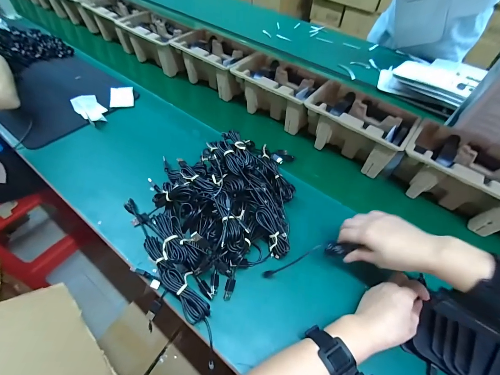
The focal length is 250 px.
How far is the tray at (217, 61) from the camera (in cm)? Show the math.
Opposite edges: (171, 42), (240, 92)
True span ≈ 25.6 cm
Span in the image = sqrt((240 - 171)^2 + (92 - 42)^2) = 85 px
Depth = focal length * true span / span in the image = 250 * 25.6 / 85 = 75.3 cm
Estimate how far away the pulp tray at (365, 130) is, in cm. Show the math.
Opposite edges: (306, 99), (402, 151)
True span ≈ 25.8 cm
Span in the image = sqrt((402 - 306)^2 + (151 - 99)^2) = 109 px
Depth = focal length * true span / span in the image = 250 * 25.8 / 109 = 59.2 cm
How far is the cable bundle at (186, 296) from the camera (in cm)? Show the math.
Opposite edges: (158, 263), (204, 320)
True span ≈ 11.3 cm
Span in the image = sqrt((204 - 158)^2 + (320 - 263)^2) = 73 px
Depth = focal length * true span / span in the image = 250 * 11.3 / 73 = 38.7 cm
